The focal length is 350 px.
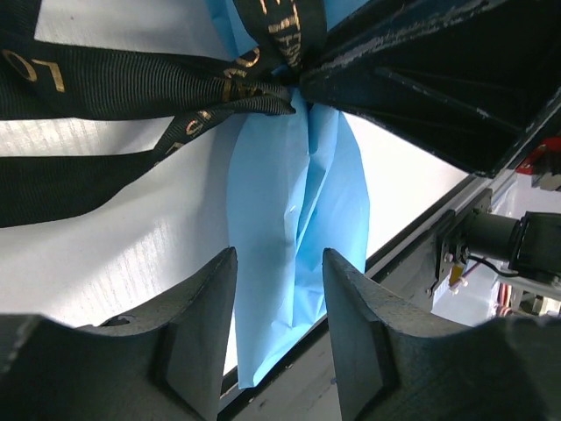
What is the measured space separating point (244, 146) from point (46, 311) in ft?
0.348

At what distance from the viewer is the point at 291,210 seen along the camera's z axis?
149 mm

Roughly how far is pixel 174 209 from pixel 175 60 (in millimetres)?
70

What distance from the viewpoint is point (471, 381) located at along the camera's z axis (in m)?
0.039

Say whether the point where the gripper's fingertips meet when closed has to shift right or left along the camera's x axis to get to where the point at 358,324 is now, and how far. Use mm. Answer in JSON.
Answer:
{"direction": "right", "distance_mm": 19}

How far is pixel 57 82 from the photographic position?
4.25 inches

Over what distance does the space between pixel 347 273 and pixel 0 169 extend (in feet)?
0.392

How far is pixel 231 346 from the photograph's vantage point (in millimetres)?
218

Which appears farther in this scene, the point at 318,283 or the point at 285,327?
the point at 318,283

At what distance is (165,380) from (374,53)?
0.361 feet

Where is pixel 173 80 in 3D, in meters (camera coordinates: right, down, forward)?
(-0.037, -0.047, 0.118)

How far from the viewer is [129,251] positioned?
15.4 cm

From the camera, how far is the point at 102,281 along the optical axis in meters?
0.148

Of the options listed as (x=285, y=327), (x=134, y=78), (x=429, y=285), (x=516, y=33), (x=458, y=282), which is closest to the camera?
(x=516, y=33)

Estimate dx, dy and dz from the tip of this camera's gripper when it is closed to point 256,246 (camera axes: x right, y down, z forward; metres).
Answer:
(-0.010, -0.003, 0.009)

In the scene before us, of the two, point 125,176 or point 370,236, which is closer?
point 125,176

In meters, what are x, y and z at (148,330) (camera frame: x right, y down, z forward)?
(-0.024, 0.021, 0.062)

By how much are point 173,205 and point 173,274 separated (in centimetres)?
3.6

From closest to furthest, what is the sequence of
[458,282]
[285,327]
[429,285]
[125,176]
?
[125,176]
[285,327]
[429,285]
[458,282]

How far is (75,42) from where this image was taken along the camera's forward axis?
0.398ft

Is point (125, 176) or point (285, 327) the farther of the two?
point (285, 327)

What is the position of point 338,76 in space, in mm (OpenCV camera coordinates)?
(21, -51, 125)

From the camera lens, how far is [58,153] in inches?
4.94

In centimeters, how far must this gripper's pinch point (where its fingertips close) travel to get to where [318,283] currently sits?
4.9

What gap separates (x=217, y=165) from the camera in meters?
0.177

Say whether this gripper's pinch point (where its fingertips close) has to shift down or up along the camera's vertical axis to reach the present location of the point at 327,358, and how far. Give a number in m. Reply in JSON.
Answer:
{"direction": "down", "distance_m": 0.109}

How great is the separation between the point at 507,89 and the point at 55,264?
170mm
